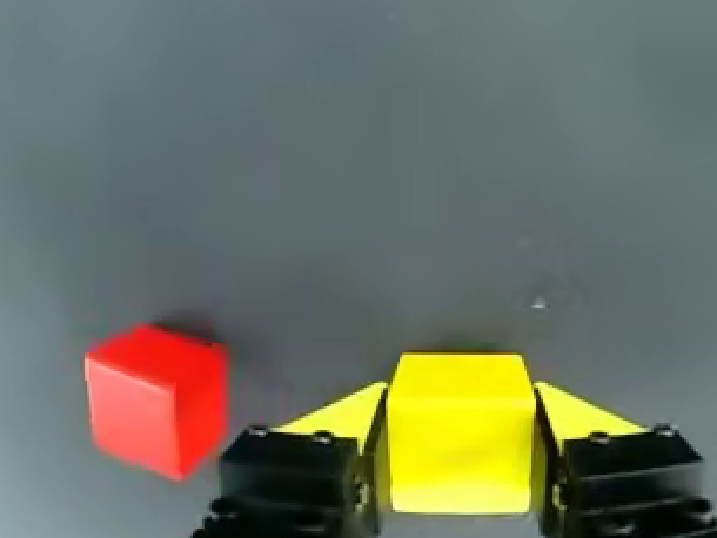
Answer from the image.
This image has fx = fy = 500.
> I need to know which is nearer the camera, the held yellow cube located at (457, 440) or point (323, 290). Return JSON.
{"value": "held yellow cube located at (457, 440)"}
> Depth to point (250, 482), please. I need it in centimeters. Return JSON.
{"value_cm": 7.5}
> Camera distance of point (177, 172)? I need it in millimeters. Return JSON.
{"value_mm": 134}
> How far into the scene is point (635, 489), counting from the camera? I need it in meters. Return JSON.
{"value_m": 0.064}
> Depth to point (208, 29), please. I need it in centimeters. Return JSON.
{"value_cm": 12.4}
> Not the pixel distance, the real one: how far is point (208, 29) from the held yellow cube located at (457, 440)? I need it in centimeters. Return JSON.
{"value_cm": 12.3}
